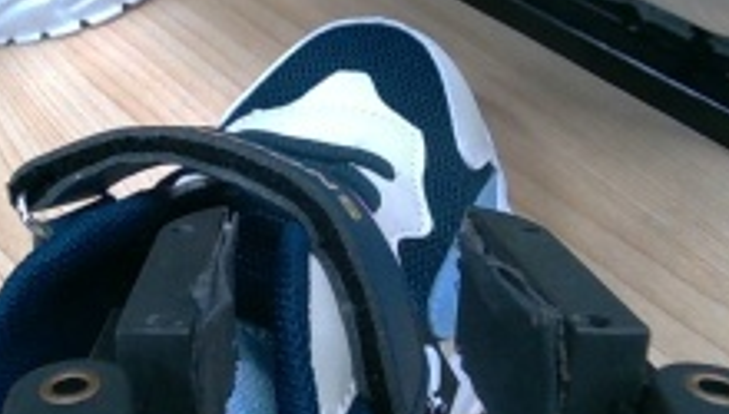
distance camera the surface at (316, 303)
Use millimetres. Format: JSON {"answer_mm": 110}
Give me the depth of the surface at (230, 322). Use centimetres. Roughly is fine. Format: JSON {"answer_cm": 9}
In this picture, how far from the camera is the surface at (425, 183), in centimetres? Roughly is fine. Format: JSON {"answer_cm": 17}
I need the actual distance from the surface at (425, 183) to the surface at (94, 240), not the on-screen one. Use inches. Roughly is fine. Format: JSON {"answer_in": 3}
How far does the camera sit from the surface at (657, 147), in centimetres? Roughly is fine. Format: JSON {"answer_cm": 24}
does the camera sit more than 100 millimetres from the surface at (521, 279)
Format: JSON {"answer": false}
